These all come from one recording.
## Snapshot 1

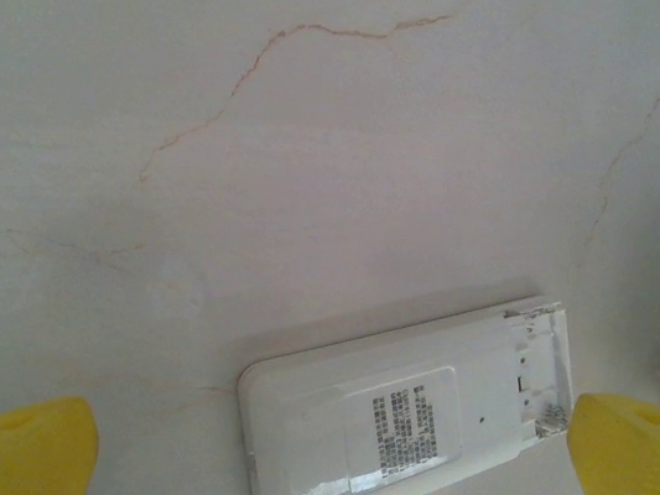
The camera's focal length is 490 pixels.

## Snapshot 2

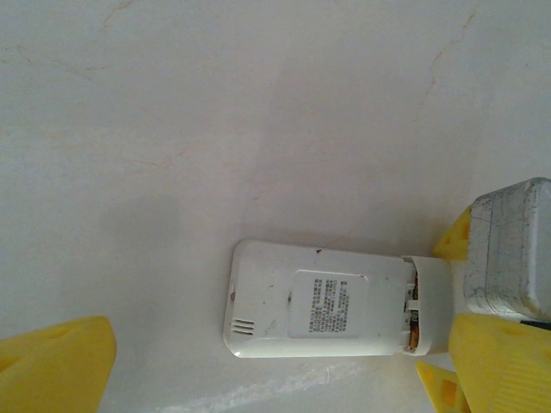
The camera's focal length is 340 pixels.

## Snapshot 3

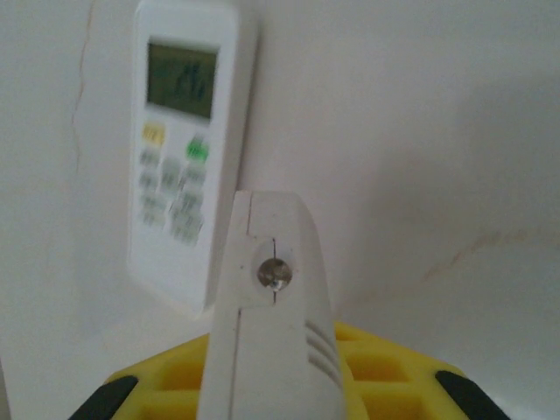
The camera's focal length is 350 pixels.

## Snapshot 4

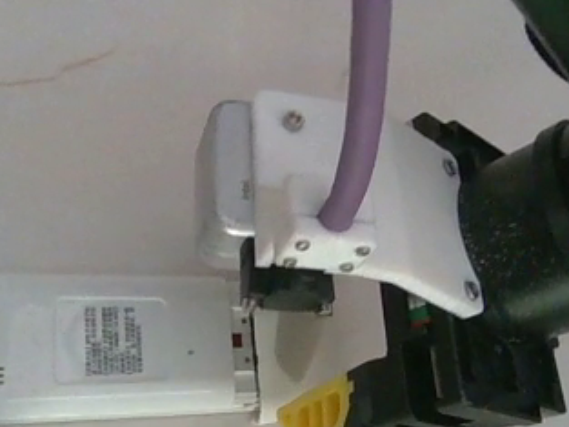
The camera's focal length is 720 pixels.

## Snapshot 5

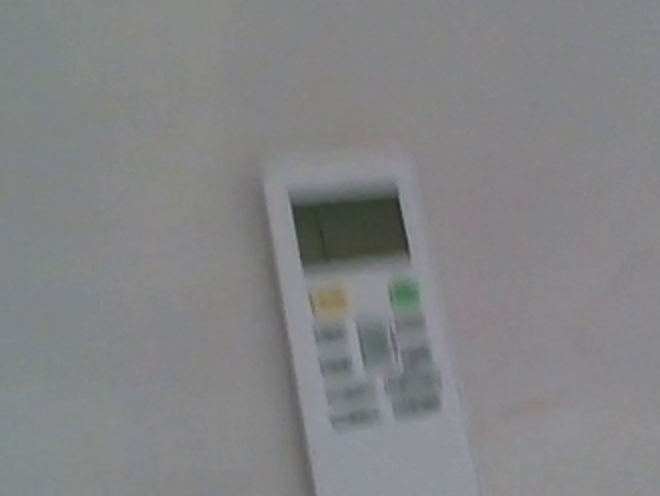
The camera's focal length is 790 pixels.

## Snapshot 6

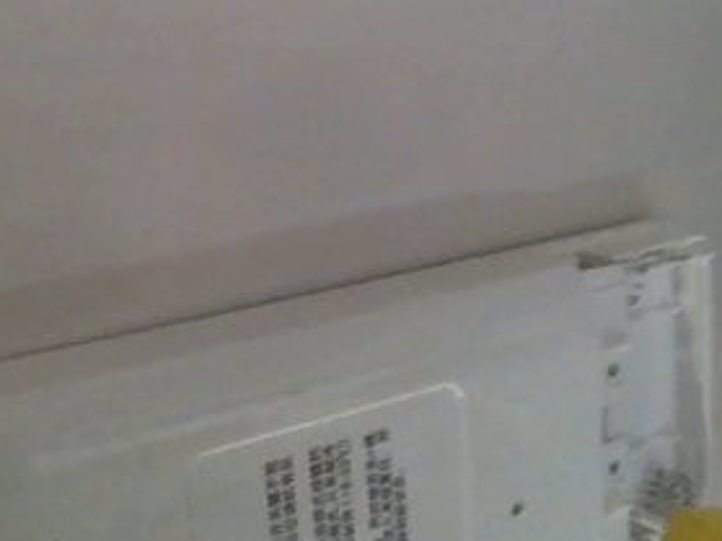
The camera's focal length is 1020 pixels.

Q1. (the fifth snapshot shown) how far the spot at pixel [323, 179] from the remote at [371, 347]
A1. Approx. 2.5in.

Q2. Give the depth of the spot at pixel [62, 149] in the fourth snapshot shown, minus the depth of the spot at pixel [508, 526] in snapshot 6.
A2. 6.0in.

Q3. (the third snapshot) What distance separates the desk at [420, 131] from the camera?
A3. Approx. 4.2in.

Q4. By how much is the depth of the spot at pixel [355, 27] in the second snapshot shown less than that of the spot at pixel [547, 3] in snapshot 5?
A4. 5.2in.

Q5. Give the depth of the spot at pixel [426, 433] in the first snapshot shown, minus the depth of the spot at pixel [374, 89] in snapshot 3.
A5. 1.7in.

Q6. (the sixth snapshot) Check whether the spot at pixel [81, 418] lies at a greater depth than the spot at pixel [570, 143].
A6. No.

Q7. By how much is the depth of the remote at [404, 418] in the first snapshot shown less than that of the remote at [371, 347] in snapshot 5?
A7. 4.5in.

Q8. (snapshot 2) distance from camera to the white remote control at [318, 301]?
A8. Approx. 6.4in.

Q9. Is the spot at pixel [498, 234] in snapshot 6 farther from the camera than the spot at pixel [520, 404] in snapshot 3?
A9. Yes.

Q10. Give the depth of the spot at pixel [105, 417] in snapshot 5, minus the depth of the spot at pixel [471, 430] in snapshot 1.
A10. 3.4in.

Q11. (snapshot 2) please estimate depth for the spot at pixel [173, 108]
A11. Approx. 6.3in.

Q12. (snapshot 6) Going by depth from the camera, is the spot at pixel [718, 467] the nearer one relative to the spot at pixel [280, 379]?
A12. No.

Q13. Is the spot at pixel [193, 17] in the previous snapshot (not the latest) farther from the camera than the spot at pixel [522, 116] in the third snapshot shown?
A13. Yes.

